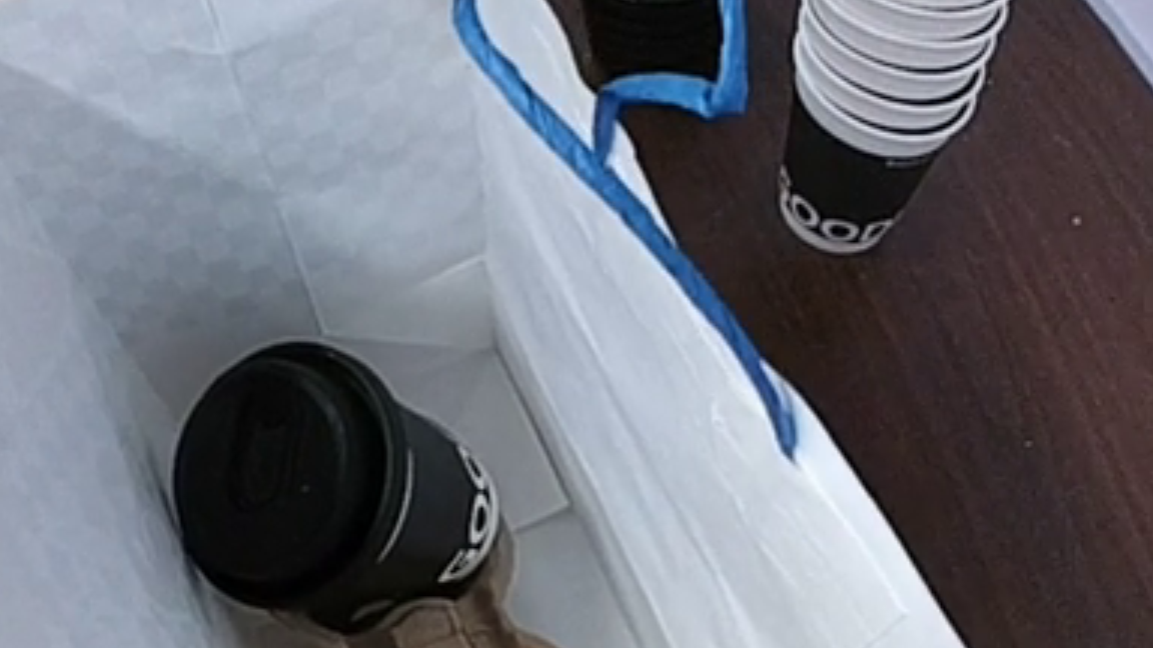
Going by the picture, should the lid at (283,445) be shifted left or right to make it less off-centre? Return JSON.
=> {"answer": "right"}
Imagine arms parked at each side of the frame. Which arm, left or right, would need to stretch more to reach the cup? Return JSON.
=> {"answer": "right"}
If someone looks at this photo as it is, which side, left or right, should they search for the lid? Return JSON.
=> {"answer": "left"}
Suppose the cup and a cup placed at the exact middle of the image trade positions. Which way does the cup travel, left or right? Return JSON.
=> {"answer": "right"}
